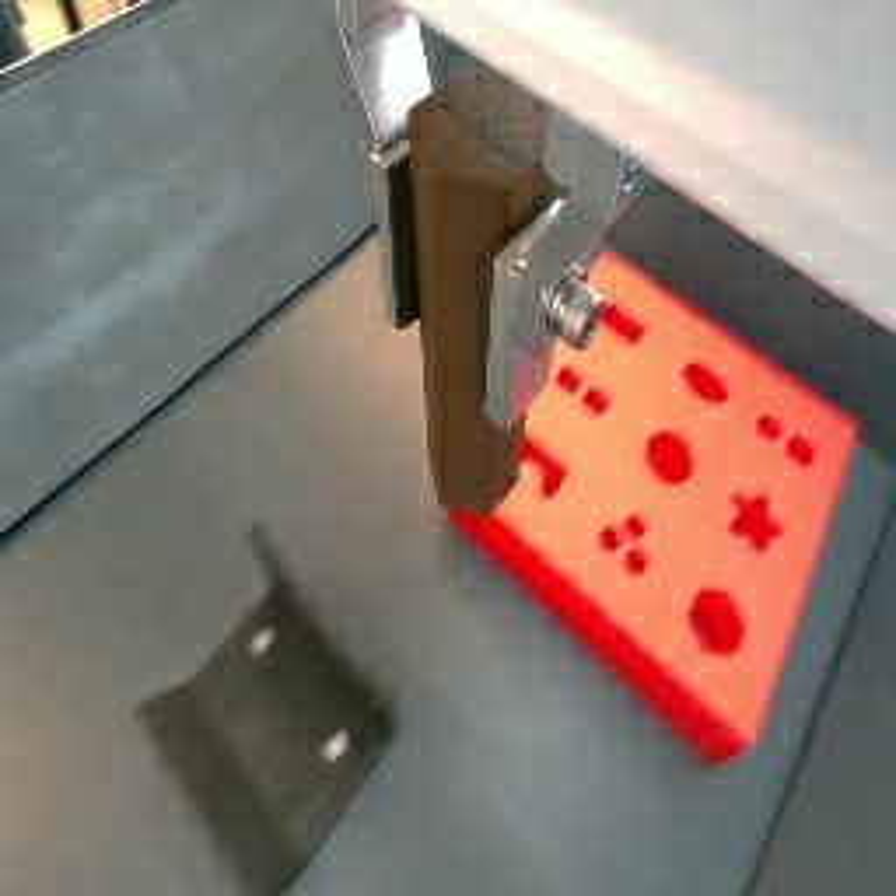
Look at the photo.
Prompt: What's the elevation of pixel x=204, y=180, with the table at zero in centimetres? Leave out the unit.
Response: 7.5

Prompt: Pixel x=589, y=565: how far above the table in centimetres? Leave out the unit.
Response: 4.9

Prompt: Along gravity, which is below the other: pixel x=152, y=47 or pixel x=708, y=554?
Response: pixel x=708, y=554

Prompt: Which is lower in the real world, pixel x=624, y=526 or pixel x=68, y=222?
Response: pixel x=624, y=526

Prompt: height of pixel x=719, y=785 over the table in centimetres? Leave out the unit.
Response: 0.0

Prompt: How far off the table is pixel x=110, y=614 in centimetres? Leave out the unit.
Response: 0.0

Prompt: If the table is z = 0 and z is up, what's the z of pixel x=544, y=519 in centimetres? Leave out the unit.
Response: 4.9

